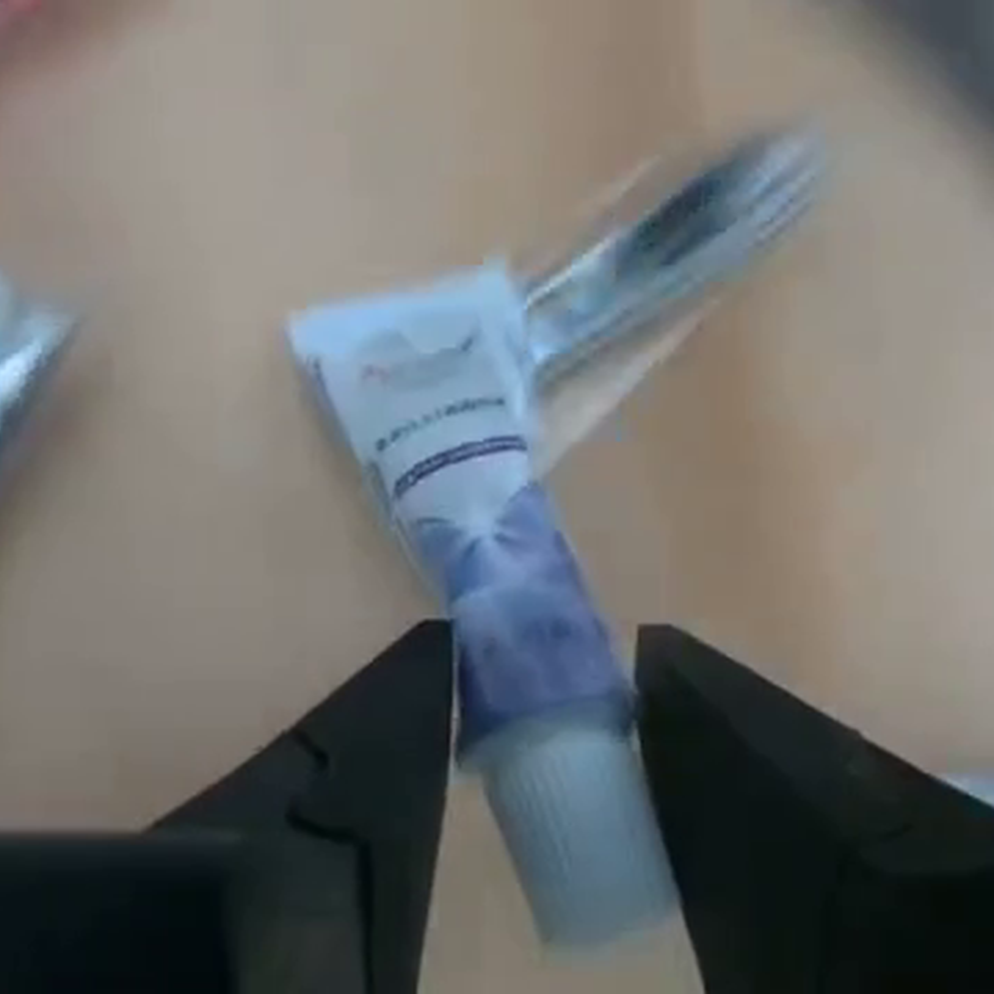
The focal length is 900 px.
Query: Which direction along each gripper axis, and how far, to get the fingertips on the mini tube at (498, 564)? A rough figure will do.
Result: left: 1 cm, then up: 1 cm, then forward: 0 cm
